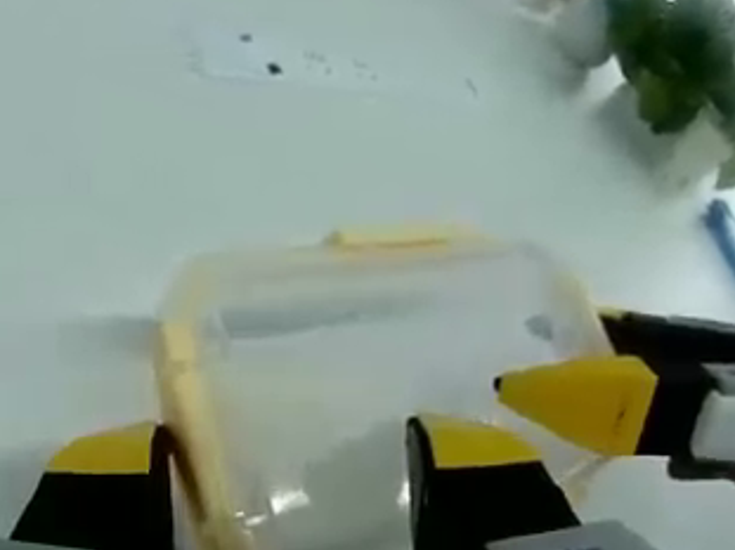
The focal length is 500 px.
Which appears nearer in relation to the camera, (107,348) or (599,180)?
(107,348)

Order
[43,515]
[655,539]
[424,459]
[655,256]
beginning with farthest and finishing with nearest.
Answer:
[655,256], [655,539], [424,459], [43,515]

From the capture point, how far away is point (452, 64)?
0.444 m

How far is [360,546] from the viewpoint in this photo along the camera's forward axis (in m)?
0.165

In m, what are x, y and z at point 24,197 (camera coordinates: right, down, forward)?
(-0.148, -0.029, 0.179)

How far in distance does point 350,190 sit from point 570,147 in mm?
312

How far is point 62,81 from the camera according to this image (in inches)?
8.50

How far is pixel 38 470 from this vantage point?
0.449 ft

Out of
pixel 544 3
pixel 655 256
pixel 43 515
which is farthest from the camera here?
pixel 544 3

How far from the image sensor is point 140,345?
0.180 m

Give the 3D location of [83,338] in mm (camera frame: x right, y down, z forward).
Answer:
(-106, 28, 169)

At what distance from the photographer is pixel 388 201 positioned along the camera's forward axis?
294mm

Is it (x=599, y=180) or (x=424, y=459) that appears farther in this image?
(x=599, y=180)

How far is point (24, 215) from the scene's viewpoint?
0.576ft

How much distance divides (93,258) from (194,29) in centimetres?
18.9

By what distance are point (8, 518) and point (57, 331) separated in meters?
0.076

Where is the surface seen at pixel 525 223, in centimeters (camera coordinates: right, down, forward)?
(11.8, -3.5, 36.0)

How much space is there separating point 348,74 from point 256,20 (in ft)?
0.265

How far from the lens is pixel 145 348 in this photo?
0.180 meters

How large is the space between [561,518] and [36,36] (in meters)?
0.319

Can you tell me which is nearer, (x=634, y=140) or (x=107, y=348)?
(x=107, y=348)

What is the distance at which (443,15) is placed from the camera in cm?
51.2

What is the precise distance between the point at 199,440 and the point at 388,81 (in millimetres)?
326
